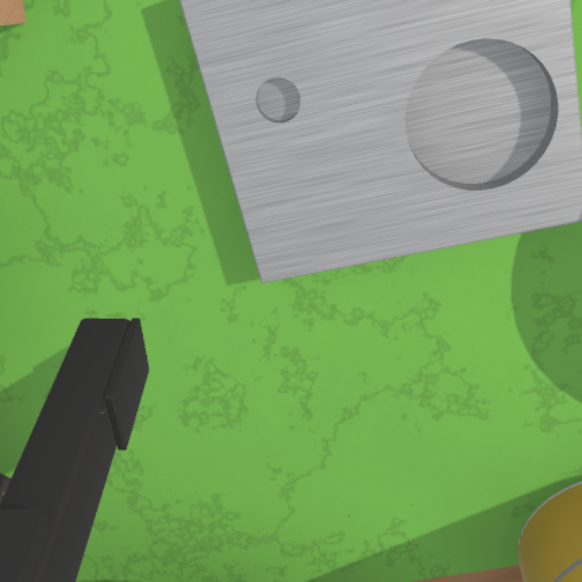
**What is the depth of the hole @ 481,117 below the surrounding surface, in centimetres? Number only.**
0.7

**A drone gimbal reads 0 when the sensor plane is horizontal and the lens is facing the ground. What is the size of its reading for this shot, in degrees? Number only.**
26

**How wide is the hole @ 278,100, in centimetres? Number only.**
1.2

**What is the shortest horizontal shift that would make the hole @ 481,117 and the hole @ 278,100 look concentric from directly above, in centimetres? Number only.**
5.4

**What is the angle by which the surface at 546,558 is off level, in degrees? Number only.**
90

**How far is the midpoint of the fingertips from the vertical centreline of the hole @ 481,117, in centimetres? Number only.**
3.8

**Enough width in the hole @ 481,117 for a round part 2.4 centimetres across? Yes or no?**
Yes

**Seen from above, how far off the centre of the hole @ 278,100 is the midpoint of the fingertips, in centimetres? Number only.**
3.5

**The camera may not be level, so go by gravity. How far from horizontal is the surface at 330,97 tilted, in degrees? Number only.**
0

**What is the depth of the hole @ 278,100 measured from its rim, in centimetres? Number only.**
0.4

